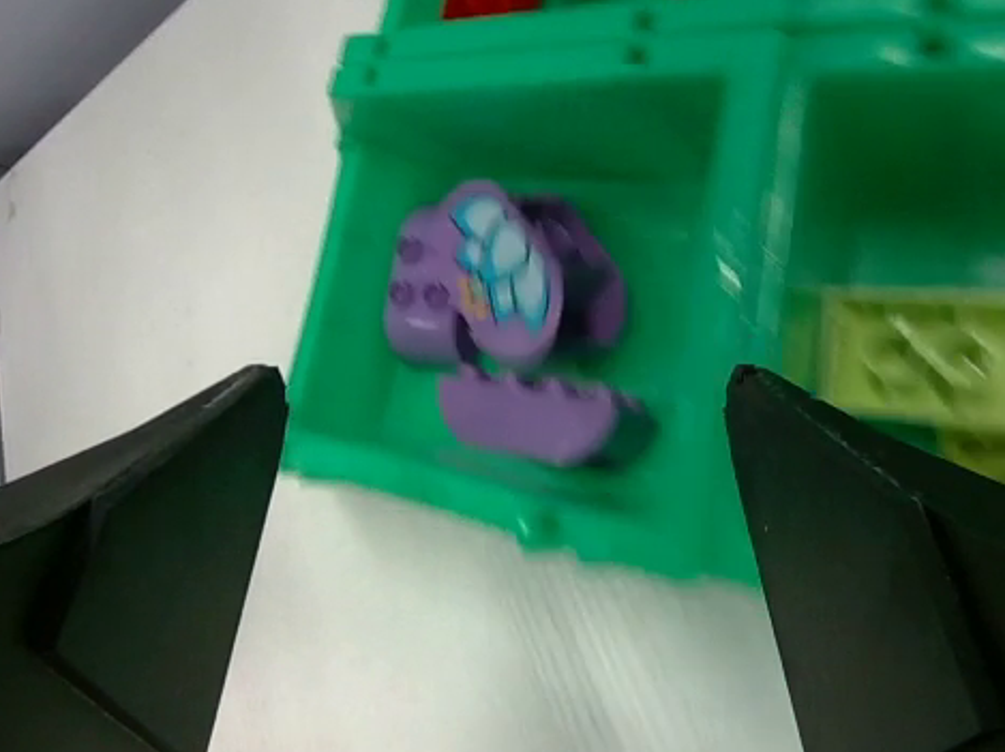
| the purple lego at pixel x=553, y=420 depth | 0.237 metres |
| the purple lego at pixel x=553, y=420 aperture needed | 0.024 metres |
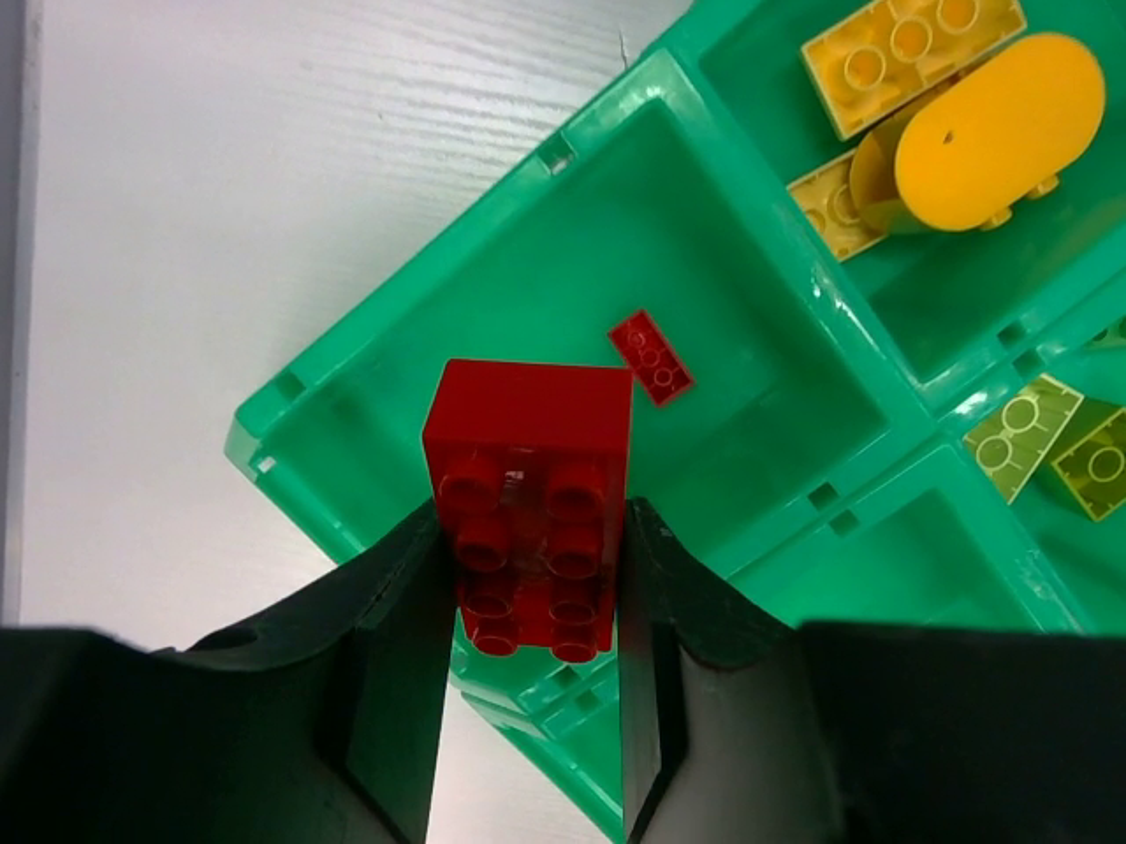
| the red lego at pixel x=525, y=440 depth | 0.107 metres |
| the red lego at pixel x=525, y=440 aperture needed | 0.031 metres |
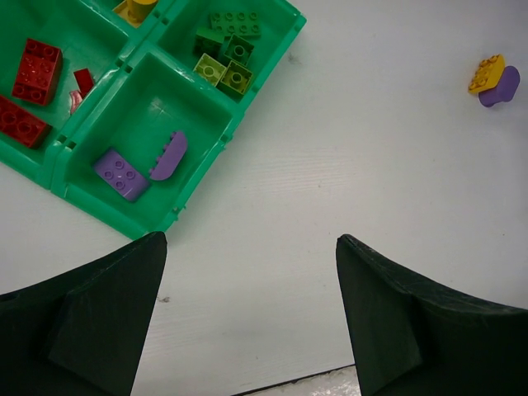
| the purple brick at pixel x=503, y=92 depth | 0.506 metres |
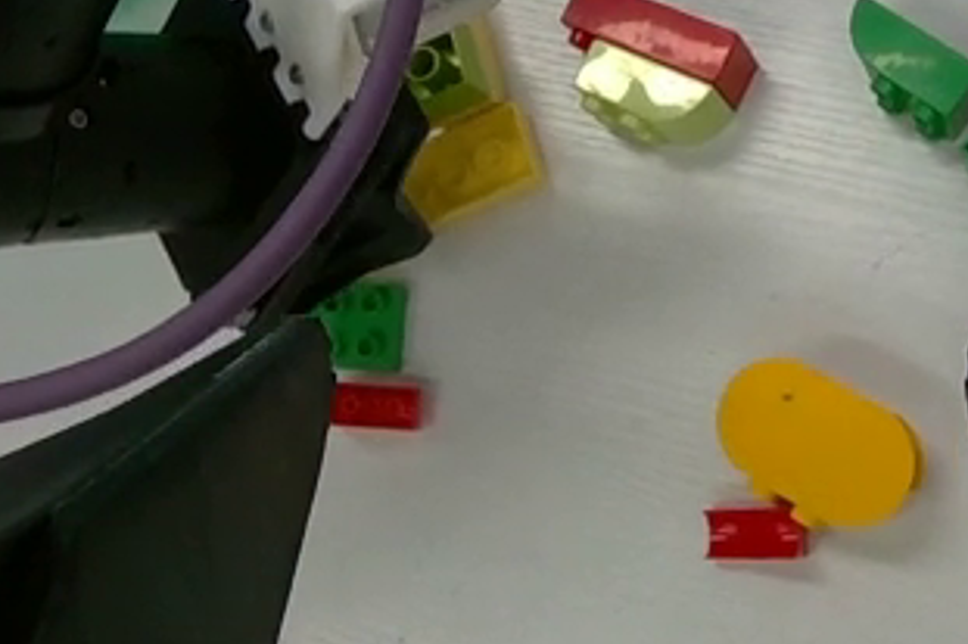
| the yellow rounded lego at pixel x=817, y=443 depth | 0.370 metres |
